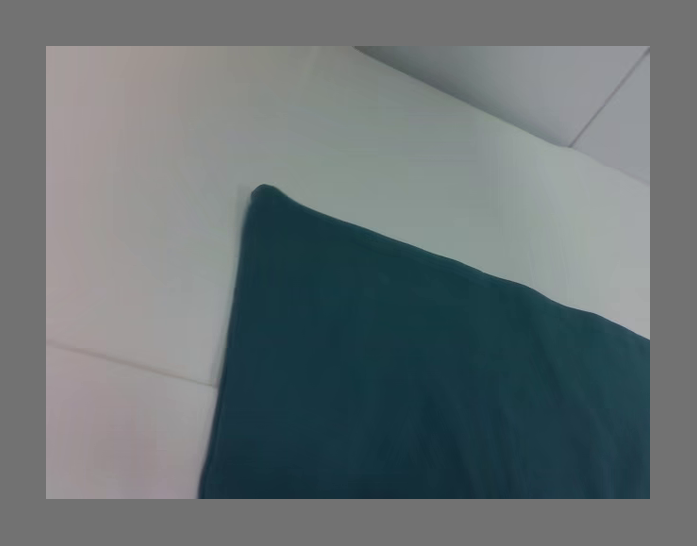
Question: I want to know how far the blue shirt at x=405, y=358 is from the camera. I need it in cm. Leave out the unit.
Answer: 36.1

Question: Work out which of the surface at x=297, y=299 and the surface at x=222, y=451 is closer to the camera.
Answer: surface at x=222, y=451

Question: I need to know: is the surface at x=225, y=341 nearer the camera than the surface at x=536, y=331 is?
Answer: yes

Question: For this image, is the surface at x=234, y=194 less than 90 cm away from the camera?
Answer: yes

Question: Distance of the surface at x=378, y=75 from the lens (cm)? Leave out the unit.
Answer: 68.5

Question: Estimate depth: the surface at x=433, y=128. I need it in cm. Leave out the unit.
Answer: 64.5

